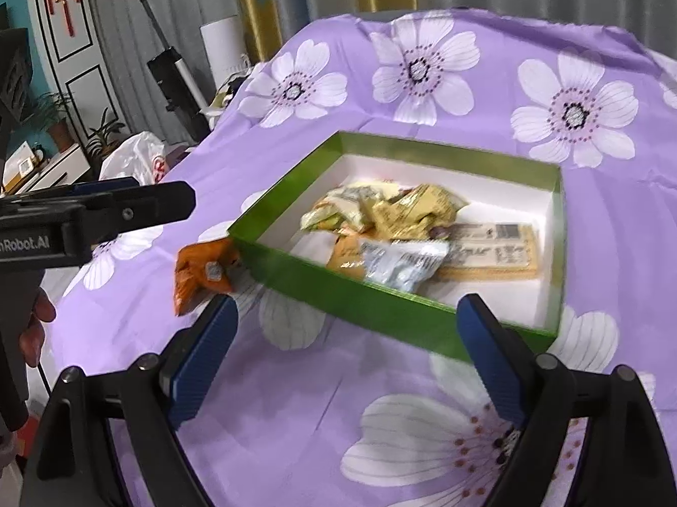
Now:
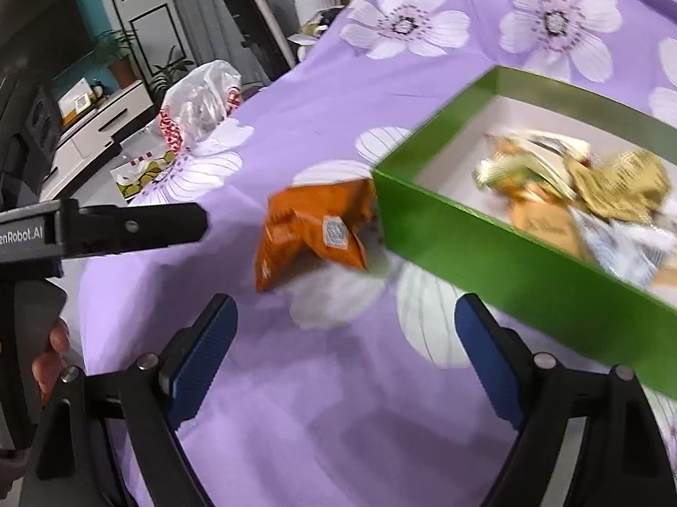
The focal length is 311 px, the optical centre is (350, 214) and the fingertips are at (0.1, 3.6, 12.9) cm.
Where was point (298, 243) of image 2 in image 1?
[194, 280]
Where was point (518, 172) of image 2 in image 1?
[331, 217]
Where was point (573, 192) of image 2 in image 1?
[363, 226]
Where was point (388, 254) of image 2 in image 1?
[256, 283]
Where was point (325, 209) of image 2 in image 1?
[208, 257]
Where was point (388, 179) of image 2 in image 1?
[237, 238]
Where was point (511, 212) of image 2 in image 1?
[336, 244]
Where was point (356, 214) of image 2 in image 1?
[228, 259]
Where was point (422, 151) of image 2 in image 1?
[272, 209]
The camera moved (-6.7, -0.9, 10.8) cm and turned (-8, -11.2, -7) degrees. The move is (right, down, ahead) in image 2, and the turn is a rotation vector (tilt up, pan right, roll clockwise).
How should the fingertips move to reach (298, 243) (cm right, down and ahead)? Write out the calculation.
In image 1: (194, 280)
Lens distortion: too large to triangulate
Estimated depth ≈ 18.8 cm
Right of the camera = (x - centre x) × depth / focal length = (298 - 350) × 18.8 / 311 = -3.1 cm
Down from the camera = (y - centre y) × depth / focal length = (243 - 214) × 18.8 / 311 = 1.8 cm
From the fingertips = (right, down, depth) - fingertips = (-3.1, 1.8, 18.8) - (0.1, 3.6, 12.9) = (-3.2, -1.8, 5.9) cm
Between the fingers? no
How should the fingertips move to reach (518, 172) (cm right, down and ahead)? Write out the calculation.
In image 1: (331, 217)
Lens distortion: too large to triangulate
Estimated depth ≈ 17.7 cm
Right of the camera ≈ 10.8 cm
Down from the camera ≈ -2.7 cm
From the fingertips = (right, down, depth) - fingertips = (10.8, -2.7, 17.7) - (0.1, 3.6, 12.9) = (10.7, -6.3, 4.8) cm
Between the fingers? no
